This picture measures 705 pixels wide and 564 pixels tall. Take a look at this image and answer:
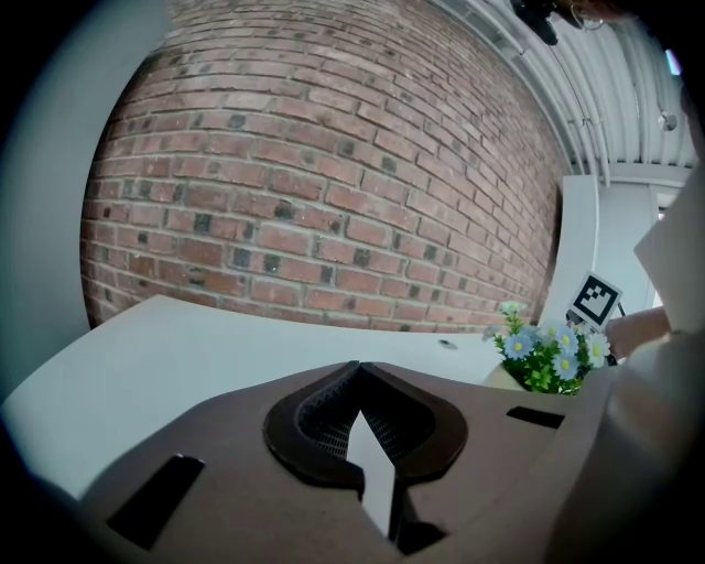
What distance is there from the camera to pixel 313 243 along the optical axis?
34.8 cm

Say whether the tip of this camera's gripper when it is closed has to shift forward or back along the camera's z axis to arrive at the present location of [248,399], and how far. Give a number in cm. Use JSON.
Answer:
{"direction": "back", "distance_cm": 5.2}

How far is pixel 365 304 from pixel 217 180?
0.442 metres

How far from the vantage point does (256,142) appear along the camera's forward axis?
0.844 ft

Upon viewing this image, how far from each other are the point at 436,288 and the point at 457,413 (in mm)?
476

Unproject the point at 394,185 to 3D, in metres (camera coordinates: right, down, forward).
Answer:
(0.094, -0.233, 0.364)

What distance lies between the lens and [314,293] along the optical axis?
375 mm

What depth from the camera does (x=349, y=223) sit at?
1.177ft

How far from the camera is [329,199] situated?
33.4 centimetres

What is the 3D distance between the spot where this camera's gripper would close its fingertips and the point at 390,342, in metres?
0.298

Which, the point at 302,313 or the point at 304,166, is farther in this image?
the point at 302,313

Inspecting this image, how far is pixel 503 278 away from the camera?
58.5cm

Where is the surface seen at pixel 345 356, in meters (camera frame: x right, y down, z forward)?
(-0.019, 0.137, 0.292)

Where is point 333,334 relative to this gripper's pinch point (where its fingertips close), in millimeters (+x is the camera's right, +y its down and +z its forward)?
(-57, 62, 245)

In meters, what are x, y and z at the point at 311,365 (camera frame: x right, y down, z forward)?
(-0.071, 0.134, 0.247)

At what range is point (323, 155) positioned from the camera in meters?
0.305

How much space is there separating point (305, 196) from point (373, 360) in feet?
1.176

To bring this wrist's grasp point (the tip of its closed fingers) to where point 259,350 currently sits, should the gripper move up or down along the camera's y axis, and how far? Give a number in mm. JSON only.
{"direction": "down", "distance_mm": 59}

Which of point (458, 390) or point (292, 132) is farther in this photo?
point (292, 132)

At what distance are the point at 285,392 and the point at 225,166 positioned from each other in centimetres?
41.9

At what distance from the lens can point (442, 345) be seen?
1.341 ft

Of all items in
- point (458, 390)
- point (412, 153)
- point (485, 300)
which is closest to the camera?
point (458, 390)

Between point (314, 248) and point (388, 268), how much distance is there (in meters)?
0.186

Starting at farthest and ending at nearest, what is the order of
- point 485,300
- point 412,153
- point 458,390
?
point 485,300 → point 412,153 → point 458,390

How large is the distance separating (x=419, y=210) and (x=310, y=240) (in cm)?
28.4

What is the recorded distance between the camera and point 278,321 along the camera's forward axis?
339 millimetres

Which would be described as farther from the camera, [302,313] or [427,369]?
[302,313]
